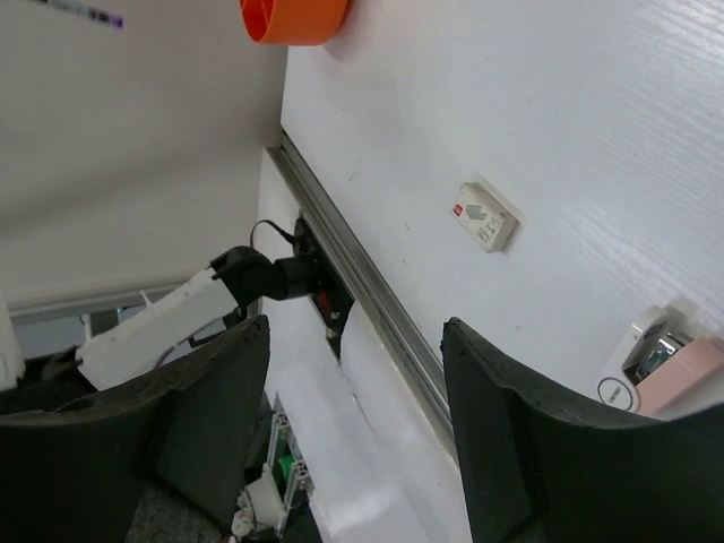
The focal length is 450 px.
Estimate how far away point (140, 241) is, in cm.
83.8
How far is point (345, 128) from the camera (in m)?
0.548
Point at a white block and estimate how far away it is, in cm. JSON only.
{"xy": [487, 216], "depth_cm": 34.0}
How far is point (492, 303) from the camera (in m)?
0.370
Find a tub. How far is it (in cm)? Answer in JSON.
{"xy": [295, 18], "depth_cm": 46.7}
